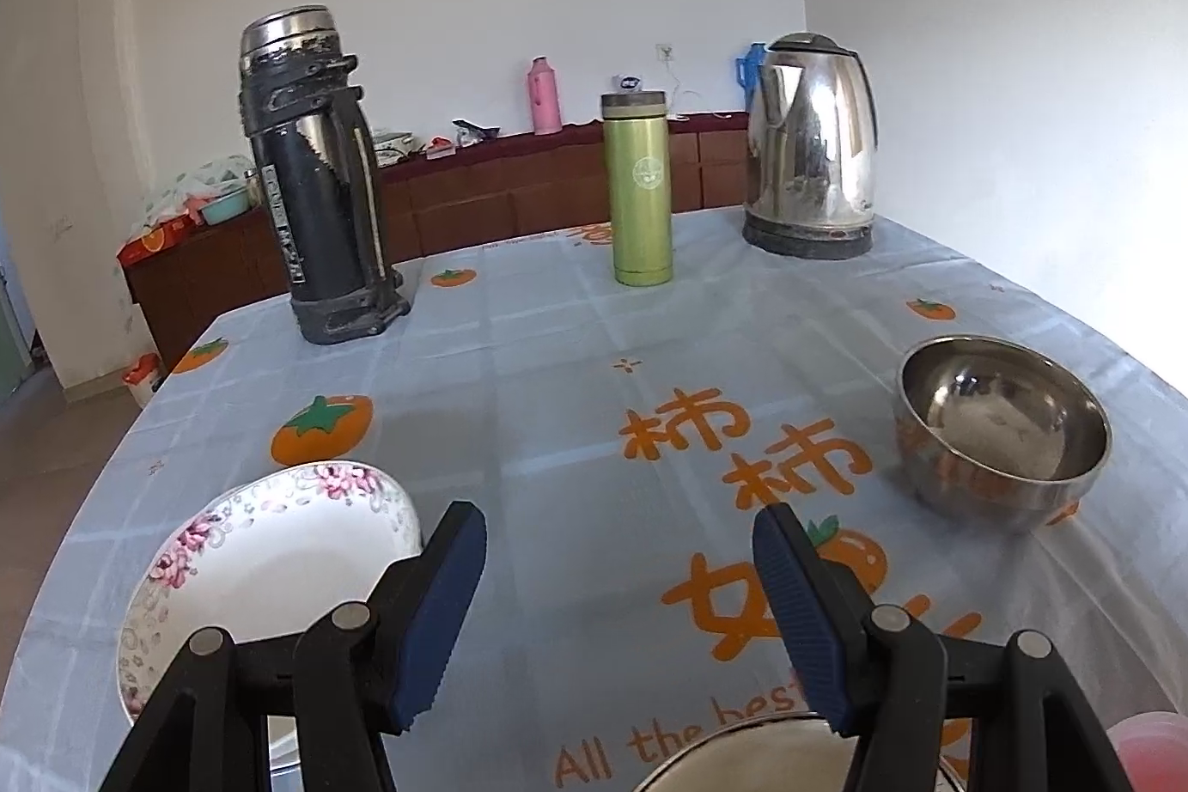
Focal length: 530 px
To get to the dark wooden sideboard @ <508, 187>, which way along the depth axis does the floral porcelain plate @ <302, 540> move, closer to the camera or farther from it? farther
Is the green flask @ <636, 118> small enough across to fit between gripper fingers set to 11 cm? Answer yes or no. Yes
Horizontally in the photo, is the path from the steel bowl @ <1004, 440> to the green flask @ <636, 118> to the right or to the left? left
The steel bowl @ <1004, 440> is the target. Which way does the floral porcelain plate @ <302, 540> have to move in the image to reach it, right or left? right
